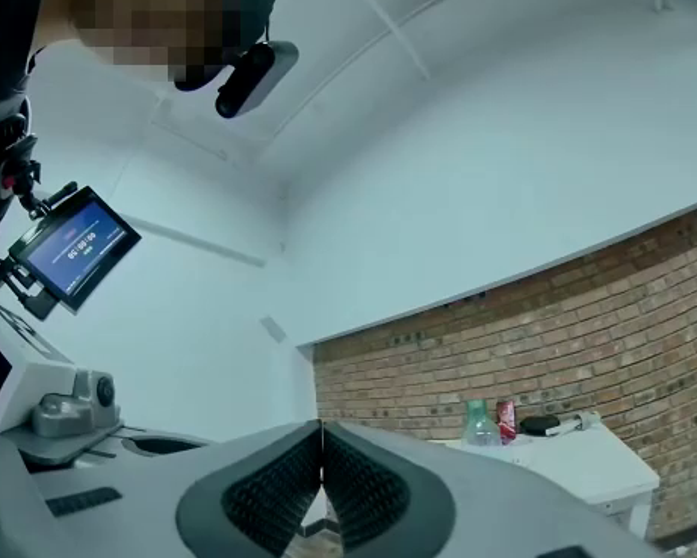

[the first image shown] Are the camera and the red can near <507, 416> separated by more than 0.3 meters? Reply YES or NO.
YES

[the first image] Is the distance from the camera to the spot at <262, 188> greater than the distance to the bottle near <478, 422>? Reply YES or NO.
YES

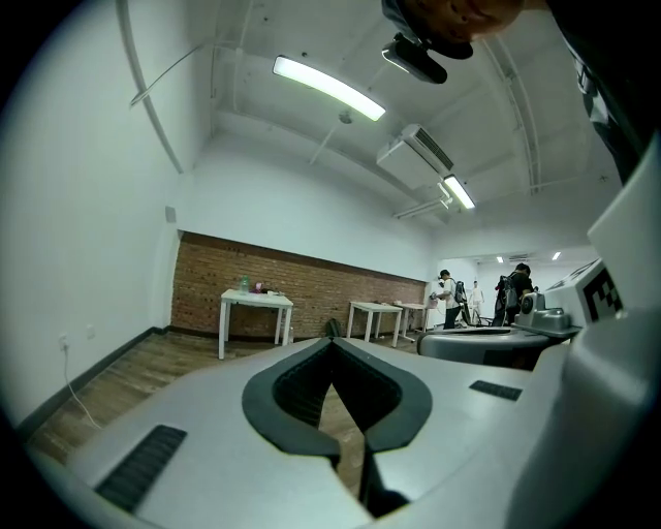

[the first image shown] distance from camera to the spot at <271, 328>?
1.64 meters from the camera.

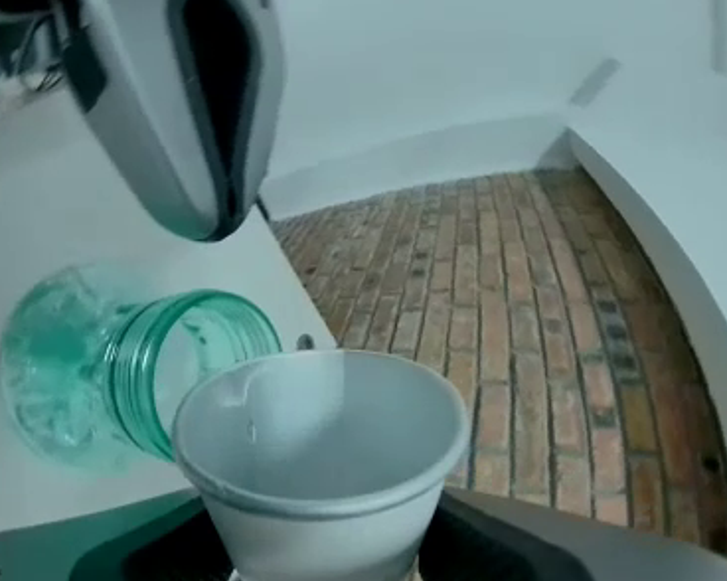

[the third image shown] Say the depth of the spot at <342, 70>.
The depth is 1.11 meters.

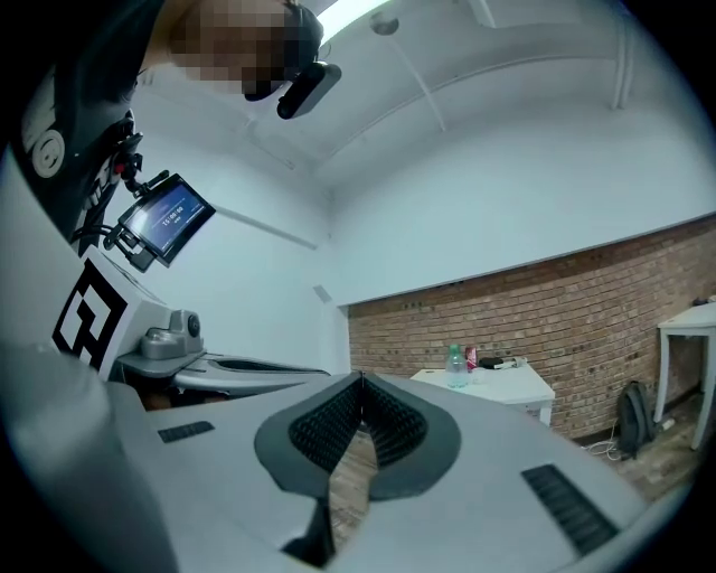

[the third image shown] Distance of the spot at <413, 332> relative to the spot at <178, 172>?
My estimate is 0.58 meters.

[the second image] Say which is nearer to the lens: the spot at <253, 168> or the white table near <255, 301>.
That would be the white table near <255, 301>.

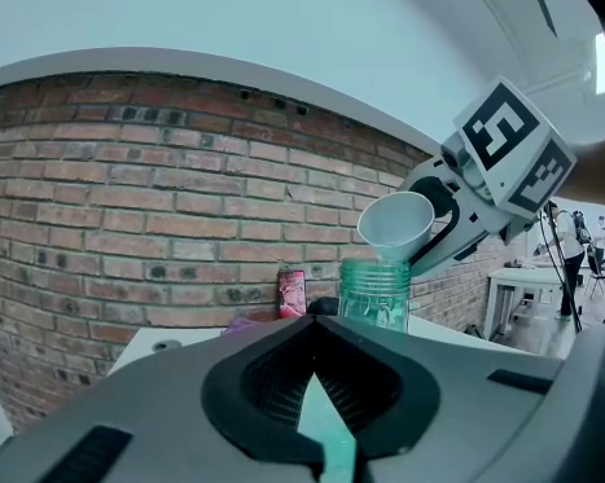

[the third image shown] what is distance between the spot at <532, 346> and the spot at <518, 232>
They're about 0.40 meters apart.

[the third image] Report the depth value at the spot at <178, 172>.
It's roughly 0.07 meters from the lens.

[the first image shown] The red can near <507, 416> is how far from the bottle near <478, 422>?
Somewhere around 0.41 meters.

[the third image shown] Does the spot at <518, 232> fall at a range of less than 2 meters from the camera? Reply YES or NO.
YES

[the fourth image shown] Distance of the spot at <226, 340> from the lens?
About 1.06 meters from the camera.

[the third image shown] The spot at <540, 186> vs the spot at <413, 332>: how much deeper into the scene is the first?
The spot at <540, 186> is 0.33 meters farther back.

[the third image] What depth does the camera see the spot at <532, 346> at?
Close to 0.51 meters.

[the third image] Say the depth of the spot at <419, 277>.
Somewhere near 0.76 meters.

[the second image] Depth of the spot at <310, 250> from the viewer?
The spot at <310, 250> sits about 2.48 meters away.

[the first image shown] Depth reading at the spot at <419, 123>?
Maybe 1.48 meters.

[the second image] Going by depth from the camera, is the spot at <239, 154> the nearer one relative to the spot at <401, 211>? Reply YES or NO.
YES

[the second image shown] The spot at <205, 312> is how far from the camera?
1.83 meters.

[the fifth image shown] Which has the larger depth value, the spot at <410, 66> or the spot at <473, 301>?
The spot at <473, 301> is further away.

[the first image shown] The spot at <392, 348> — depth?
It's about 1.32 meters away.

